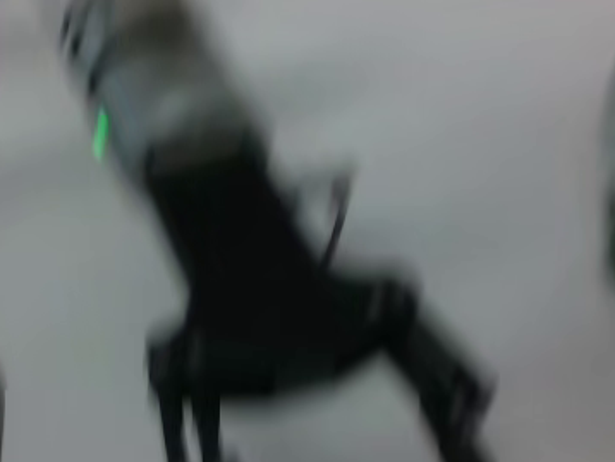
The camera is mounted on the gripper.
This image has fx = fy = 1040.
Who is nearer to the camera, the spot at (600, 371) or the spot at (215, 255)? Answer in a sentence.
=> Between the spot at (600, 371) and the spot at (215, 255), the one that comes first in depth is the spot at (215, 255).
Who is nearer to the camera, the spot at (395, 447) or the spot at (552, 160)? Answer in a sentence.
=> Between the spot at (395, 447) and the spot at (552, 160), the one that comes first in depth is the spot at (395, 447).
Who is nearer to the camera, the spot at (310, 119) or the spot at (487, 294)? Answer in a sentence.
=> Between the spot at (310, 119) and the spot at (487, 294), the one that comes first in depth is the spot at (487, 294).
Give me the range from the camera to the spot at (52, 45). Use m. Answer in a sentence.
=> Relative to the camera, the spot at (52, 45) sits at a depth of 0.721 m.
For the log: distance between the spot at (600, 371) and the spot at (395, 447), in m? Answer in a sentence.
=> The estimated distance from the spot at (395, 447) to the spot at (600, 371) is 0.088 m.
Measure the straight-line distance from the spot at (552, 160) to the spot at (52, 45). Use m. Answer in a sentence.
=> Going straight from the spot at (552, 160) to the spot at (52, 45) covers 0.367 m.
